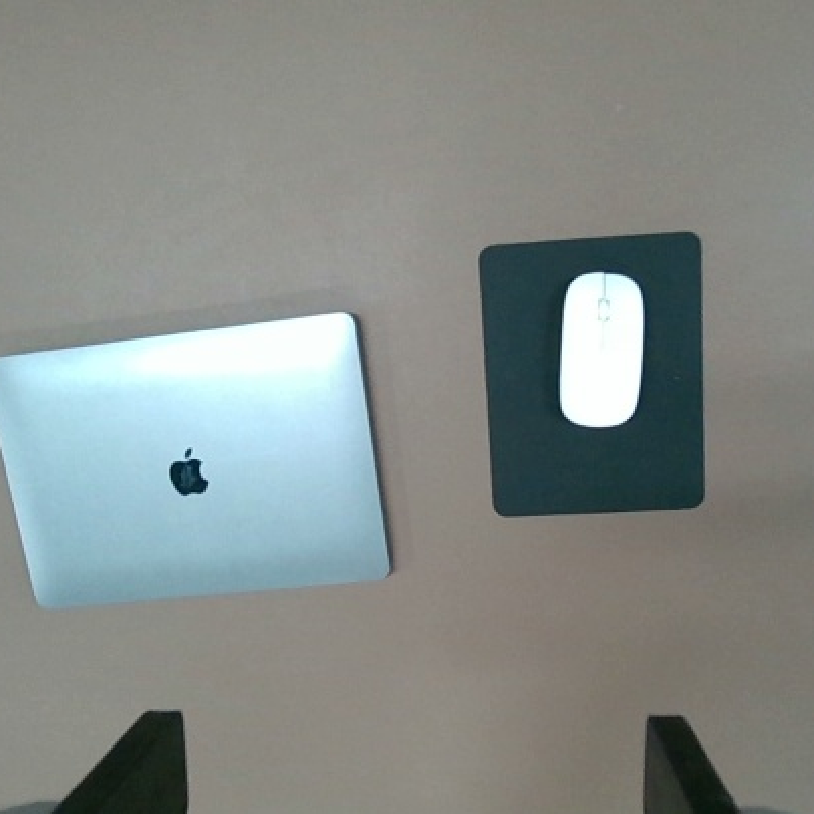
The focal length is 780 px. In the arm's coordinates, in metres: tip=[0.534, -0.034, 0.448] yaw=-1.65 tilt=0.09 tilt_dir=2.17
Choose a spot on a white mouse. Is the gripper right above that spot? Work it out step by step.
White mouse: pixel (603, 325)
Where the gripper would land: (492, 454)
Offset right in the image ≈ 0.082 m
Offset up in the image ≈ 0.098 m
Image right, in the arm's axes = (cos(yaw), sin(yaw)) = (cos(-1.65), sin(-1.65)) = (-0.079, -0.997)
Image up, in the arm's axes = (-sin(yaw), cos(yaw)) = (0.997, -0.079)
Move = offset right × image right + offset up × image up = 0.082 × (-0.079, -0.997) + 0.098 × (0.997, -0.079) = (0.091, -0.089) m
New position = tip + move = (0.534, -0.034) + (0.091, -0.089) = (0.625, -0.123) m
Length of the move = √(0.091² + (-0.089)²) = 0.127 m
Lined up (within 0.02 m)? 0.127 ≥ 0.02, so no
